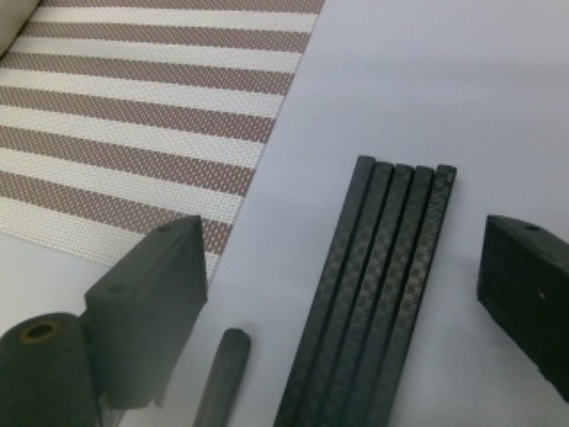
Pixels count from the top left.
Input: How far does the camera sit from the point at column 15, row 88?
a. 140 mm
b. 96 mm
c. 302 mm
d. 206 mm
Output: d. 206 mm
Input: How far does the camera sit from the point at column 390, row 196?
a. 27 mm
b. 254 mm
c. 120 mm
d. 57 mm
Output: c. 120 mm
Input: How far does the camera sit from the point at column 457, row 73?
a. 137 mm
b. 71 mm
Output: a. 137 mm
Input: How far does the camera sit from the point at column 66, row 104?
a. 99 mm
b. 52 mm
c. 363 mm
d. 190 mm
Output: d. 190 mm
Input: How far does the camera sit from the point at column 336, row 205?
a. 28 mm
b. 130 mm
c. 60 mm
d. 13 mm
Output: b. 130 mm
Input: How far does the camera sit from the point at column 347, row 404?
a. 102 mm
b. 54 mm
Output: a. 102 mm
